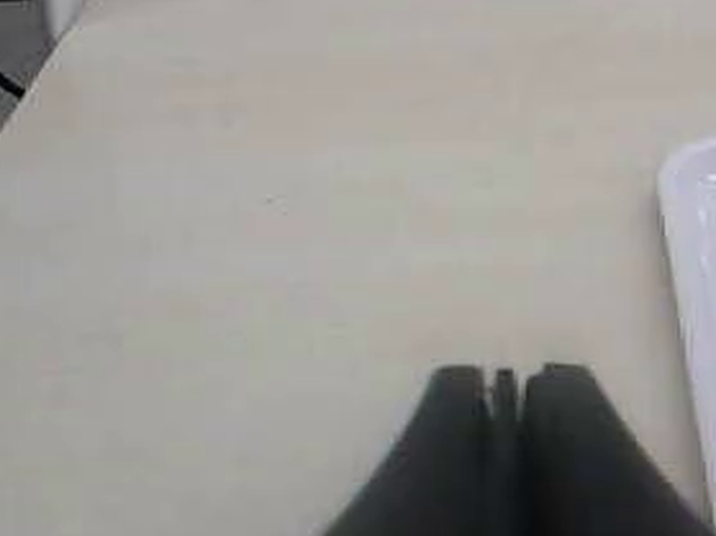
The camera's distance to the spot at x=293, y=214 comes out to 48.6cm.
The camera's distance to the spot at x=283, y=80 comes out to 57.2cm.
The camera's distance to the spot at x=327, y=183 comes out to 50.0cm.
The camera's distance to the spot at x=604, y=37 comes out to 56.5cm.
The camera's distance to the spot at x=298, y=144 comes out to 52.6cm.
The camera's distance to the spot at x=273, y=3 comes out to 63.7cm.
